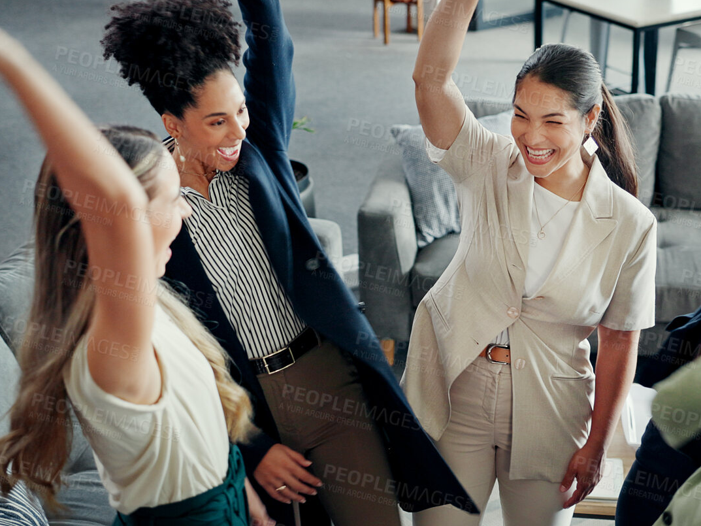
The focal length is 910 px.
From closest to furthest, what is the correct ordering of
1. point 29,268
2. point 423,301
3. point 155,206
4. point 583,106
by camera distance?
point 155,206
point 583,106
point 423,301
point 29,268

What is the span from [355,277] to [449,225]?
0.56m

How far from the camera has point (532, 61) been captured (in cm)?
161

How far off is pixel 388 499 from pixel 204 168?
72 centimetres

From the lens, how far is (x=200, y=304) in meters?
1.65

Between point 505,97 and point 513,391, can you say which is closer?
point 513,391

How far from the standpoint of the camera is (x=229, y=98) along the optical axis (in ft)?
5.13

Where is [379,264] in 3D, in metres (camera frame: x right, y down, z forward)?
(0.11, 0.01, 3.36)

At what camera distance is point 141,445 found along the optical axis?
1.23 metres

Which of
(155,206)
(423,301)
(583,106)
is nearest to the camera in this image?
(155,206)

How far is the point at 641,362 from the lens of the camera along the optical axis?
3.08m

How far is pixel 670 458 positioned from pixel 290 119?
99cm

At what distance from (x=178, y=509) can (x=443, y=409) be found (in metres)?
0.66

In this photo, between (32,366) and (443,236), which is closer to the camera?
(32,366)

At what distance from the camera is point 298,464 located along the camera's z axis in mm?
1718

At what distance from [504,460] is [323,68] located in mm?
5180

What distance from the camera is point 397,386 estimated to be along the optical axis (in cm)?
171

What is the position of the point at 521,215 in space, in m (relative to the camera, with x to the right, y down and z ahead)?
(0.32, -0.09, 1.67)

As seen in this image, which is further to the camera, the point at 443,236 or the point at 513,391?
the point at 443,236

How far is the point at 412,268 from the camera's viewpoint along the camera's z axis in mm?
3385

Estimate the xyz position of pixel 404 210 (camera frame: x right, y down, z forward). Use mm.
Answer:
(202, -196, 3355)

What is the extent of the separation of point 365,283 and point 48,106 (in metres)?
2.50

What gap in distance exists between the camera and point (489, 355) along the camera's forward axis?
176cm
